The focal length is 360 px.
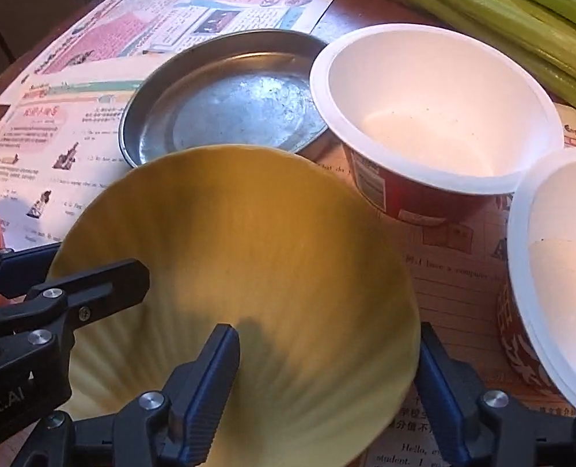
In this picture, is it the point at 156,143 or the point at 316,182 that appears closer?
the point at 316,182

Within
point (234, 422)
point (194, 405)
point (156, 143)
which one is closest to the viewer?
point (194, 405)

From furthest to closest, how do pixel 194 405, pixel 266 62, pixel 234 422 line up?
1. pixel 266 62
2. pixel 234 422
3. pixel 194 405

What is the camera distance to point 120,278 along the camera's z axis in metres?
0.13

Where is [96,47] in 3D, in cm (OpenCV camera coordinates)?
(-20.9, -19.6, 29.8)

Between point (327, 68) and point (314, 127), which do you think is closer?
point (327, 68)

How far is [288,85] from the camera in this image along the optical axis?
0.690 feet

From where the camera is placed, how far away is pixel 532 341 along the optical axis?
0.07 metres

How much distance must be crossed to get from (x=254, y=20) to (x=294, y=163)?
0.21 meters

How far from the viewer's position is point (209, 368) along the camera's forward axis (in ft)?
0.32

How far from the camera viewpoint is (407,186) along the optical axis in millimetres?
119

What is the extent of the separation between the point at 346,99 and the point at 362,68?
2.0 centimetres

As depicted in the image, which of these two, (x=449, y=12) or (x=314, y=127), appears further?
(x=449, y=12)

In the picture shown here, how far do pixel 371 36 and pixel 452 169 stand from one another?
0.257 feet

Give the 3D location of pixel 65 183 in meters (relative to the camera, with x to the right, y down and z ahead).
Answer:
(-0.151, -0.034, 0.203)

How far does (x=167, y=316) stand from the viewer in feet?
0.47

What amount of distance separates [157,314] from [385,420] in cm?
10.2

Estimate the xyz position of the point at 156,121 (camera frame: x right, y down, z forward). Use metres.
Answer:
(-0.086, -0.072, 0.210)

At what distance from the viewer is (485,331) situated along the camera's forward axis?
0.12 metres

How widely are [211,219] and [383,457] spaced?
11.8 cm

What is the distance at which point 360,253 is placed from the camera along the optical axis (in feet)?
0.40

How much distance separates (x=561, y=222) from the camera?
0.388ft

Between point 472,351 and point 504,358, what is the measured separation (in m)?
0.02
